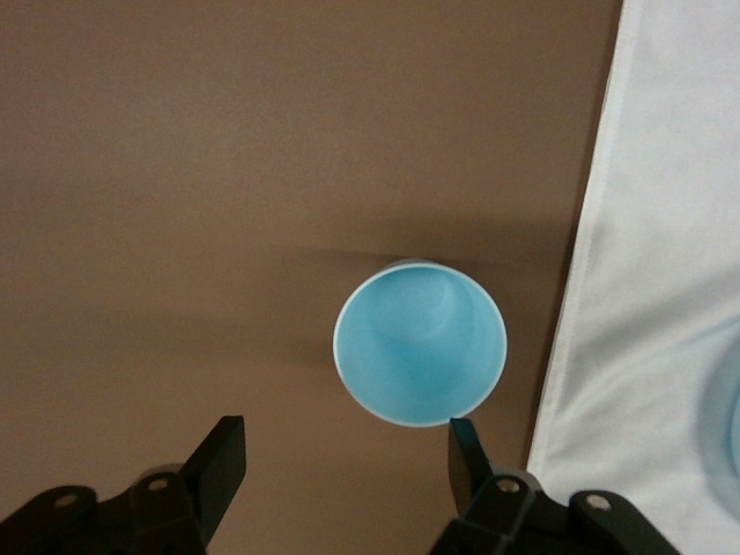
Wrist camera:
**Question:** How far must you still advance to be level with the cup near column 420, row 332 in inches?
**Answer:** 4.8 inches.

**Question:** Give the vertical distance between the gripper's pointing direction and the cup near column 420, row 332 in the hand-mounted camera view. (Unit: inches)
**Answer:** Up 0.8 inches.

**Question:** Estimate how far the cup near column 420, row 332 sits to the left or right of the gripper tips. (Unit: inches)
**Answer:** Right 1.6 inches.

